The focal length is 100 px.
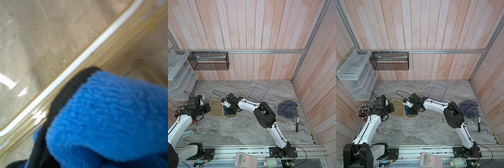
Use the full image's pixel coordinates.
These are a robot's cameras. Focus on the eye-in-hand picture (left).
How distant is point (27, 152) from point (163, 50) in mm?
190

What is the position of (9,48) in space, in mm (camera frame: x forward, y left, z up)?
(138, 111, 50)

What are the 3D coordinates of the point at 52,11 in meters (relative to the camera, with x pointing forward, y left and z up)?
(0.131, 0.043, 0.091)

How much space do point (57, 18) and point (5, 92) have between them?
0.122 meters

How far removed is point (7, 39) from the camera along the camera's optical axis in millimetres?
140

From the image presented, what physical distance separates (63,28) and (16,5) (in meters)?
0.088

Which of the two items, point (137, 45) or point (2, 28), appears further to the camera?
point (2, 28)

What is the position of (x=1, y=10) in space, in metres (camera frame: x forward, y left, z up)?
(0.143, 0.131, 0.109)

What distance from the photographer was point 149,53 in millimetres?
115

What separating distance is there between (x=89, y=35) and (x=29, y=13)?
95 millimetres

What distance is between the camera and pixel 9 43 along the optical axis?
0.139m

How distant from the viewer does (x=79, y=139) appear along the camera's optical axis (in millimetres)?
48

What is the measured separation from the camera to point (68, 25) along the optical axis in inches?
5.00

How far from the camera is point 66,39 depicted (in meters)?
0.127

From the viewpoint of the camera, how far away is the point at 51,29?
13.0 cm

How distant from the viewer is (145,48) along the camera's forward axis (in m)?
0.115

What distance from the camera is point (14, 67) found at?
13.6cm

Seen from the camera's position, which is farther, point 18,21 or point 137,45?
point 18,21

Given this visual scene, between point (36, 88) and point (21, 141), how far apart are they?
6.9 cm

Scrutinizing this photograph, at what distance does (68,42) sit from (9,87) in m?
0.103
